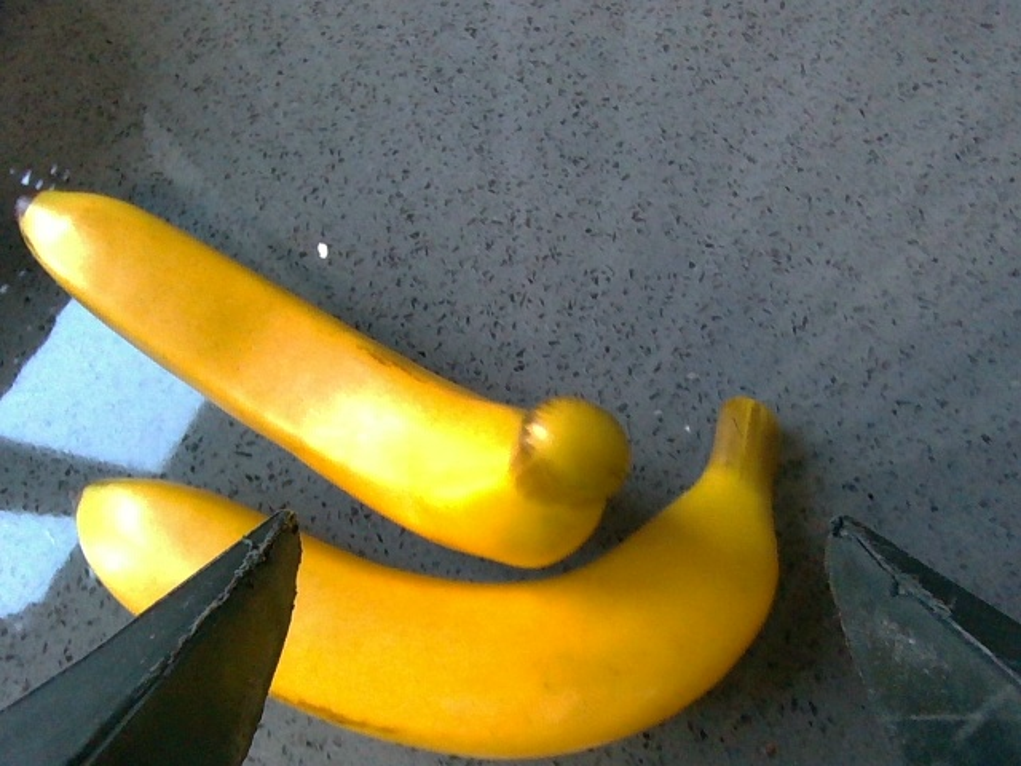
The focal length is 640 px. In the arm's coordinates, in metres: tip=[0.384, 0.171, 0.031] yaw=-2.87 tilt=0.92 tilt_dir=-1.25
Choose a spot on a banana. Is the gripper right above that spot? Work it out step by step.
Banana: at (562, 663)
Going straight down, the gripper lands at: (557, 560)
Gap right in the picture ≈ 0.001 m
Gap up in the picture ≈ -0.020 m
Picture right, in the arm's axes = (cos(yaw), sin(yaw)) = (cos(-2.87), sin(-2.87)) = (-0.963, -0.268)
Picture up, in the arm's axes = (-sin(yaw), cos(yaw)) = (0.268, -0.963)
Move = gap right × picture right + gap up × picture up = 0.001 × (-0.963, -0.268) + (-0.020) × (0.268, -0.963) = (-0.006, 0.019) m
New position = tip + move = (0.384, 0.171) + (-0.006, 0.019) = (0.378, 0.190) m
Distance to move = √((-0.006)² + 0.019²) = 0.01992 m
Lined up (within 0.02 m)? 0.01992 < 0.02, so yes
